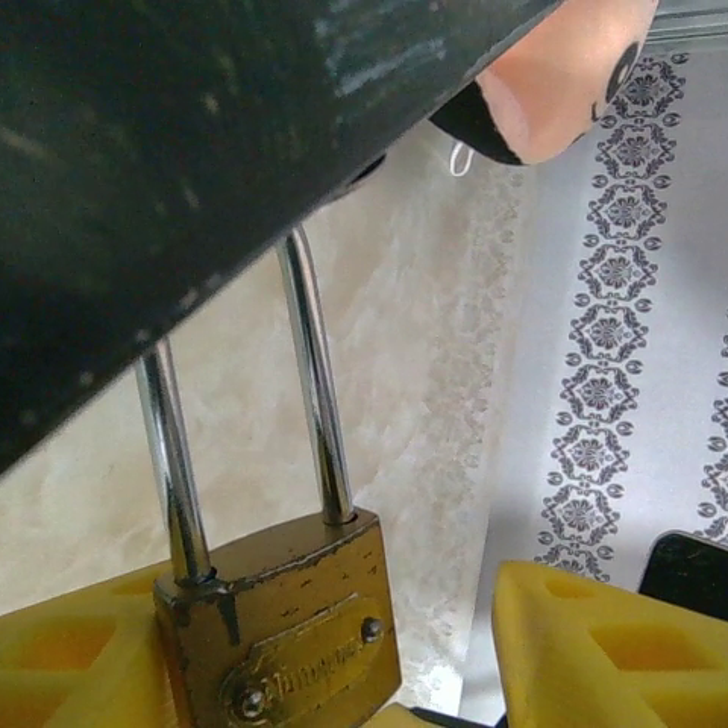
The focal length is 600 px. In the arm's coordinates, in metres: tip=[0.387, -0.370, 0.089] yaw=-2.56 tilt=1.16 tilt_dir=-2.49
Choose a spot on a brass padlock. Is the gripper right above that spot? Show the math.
Brass padlock: at (278, 622)
Spot straight below the gripper: (35, 478)
Error right in the image: about -0.019 m (measured parallel to the ground, though from here the point appears right of the landing spot)
Error up in the image: about 0.008 m (measured parallel to the ground, though from here the point appears below the landing spot)
Image right, in the arm's axes = (cos(yaw), sin(yaw)) = (cos(-2.56), sin(-2.56)) = (-0.836, -0.549)
Image up, in the arm's axes = (-sin(yaw), cos(yaw)) = (0.549, -0.836)
Move = error right * image right + error up * image up = -0.019 * (-0.836, -0.549) + 0.008 * (0.549, -0.836) = (0.020, 0.004) m
New position = tip + move = (0.387, -0.370) + (0.020, 0.004) = (0.407, -0.366) m
Distance to move = sqrt(0.020^2 + 0.004^2) = 0.02040 m
Lined up (within 0.02 m)? 0.02040 >= 0.02, so no
